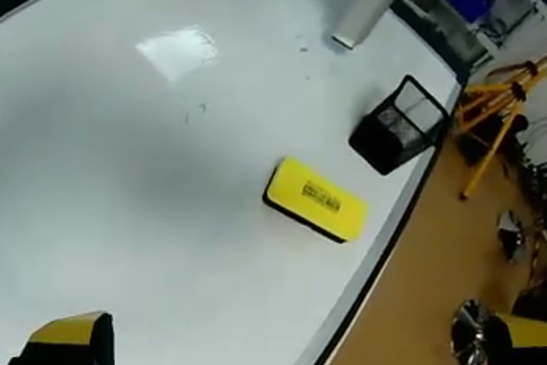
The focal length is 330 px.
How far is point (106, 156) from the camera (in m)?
0.292
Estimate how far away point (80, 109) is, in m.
0.296
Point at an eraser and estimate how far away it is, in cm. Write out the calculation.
Position in the image: (316, 199)
Edges: (270, 176), (363, 226)
Apparent size = √((363 - 270)² + (226 - 176)²) = 106 px
Physical size ≈ 11.7 cm
Distance = focal length × physical size / apparent size = 330 × 11.7 / 106 = 36.4 cm
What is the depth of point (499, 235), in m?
1.783
